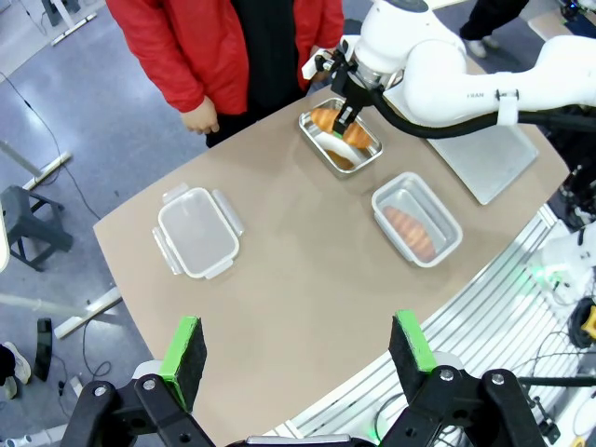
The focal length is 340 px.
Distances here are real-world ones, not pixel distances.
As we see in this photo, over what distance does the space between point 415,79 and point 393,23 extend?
99mm

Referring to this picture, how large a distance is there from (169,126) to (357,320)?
1680mm

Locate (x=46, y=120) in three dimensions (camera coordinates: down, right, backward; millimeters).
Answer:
(-785, -1830, -1882)

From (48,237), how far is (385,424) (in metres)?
1.73

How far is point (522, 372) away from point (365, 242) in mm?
613

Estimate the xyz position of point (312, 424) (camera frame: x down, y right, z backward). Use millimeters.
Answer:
(458, 34, -701)

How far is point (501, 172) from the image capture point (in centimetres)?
76.6

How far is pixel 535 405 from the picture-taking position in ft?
2.18

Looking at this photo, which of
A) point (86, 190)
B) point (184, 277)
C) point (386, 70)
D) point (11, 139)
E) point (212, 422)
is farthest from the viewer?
point (11, 139)

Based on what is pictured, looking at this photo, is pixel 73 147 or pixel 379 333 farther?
pixel 73 147

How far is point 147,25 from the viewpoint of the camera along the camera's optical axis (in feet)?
1.67

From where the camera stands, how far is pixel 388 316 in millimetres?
657

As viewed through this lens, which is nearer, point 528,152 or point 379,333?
point 379,333

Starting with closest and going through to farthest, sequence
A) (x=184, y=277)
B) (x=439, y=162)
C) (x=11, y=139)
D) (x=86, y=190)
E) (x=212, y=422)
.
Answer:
(x=212, y=422), (x=184, y=277), (x=439, y=162), (x=86, y=190), (x=11, y=139)

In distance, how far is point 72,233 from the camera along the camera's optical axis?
5.361 ft

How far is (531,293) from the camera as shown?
2.631 ft

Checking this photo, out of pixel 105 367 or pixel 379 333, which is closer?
pixel 379 333

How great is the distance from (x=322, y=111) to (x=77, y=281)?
5.268 ft

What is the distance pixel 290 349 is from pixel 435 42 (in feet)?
1.96

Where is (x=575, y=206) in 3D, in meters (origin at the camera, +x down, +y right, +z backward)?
(-0.145, 1.810, -1.674)

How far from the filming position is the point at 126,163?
1771 mm

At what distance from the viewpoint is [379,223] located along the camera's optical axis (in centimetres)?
70.1

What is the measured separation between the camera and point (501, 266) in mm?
823
